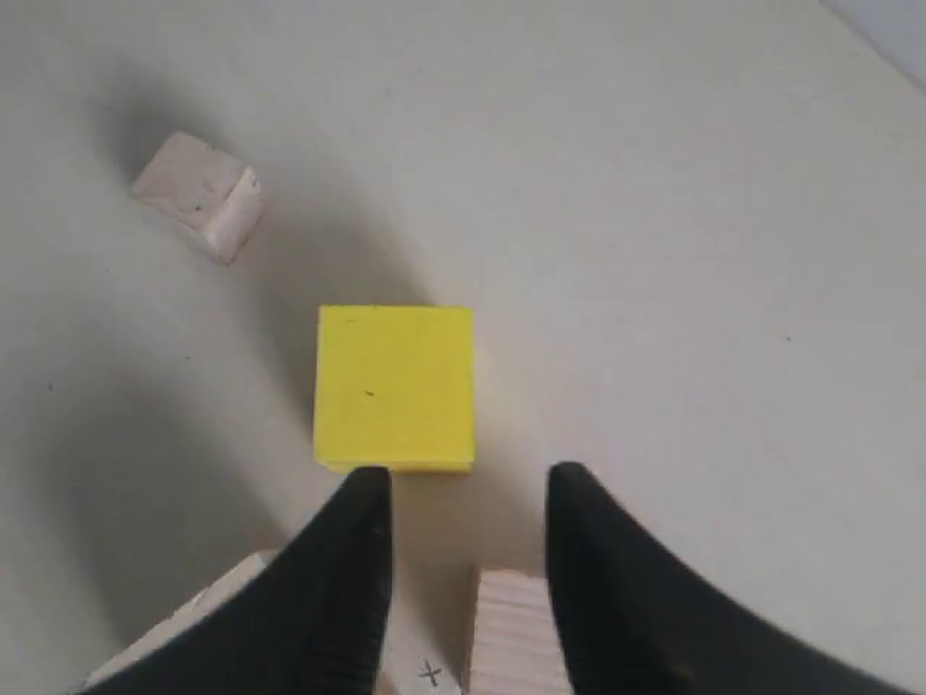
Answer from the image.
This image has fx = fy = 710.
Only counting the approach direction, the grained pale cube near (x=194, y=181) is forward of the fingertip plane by 226 mm.
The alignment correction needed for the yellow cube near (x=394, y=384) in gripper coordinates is 25 mm left and 44 mm down.
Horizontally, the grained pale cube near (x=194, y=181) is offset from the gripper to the left.
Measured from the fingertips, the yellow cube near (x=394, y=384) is 154 mm away.
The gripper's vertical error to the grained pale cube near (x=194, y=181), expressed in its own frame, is 19 mm up.
